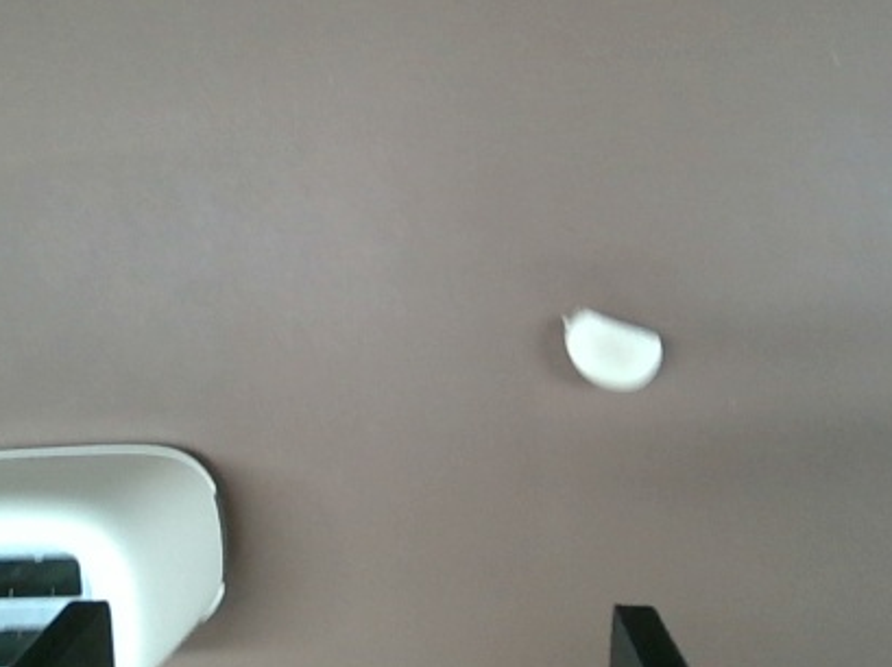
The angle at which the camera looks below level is 85°.
